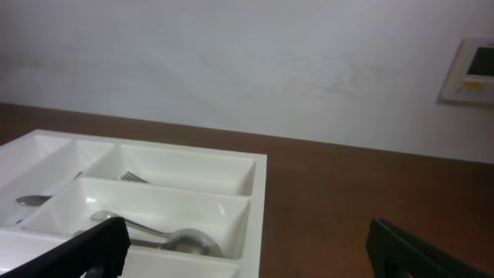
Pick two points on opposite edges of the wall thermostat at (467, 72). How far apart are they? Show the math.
Real span: about 13.0 cm
Edges: (466, 102), (469, 38)
Apparent span = sqrt((469 - 466)^2 + (102 - 38)^2) = 64 px
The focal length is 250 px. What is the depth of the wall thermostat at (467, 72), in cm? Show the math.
Distance from the camera = focal length * real span / apparent span = 250 * 13.0 / 64 = 50.8 cm
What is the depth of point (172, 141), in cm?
57.0
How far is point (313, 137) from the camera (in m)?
0.626
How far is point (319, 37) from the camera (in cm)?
53.2
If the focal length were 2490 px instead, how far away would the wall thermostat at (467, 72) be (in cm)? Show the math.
Distance from the camera = focal length * real span / apparent span = 2490 * 13.0 / 64 = 505.8 cm
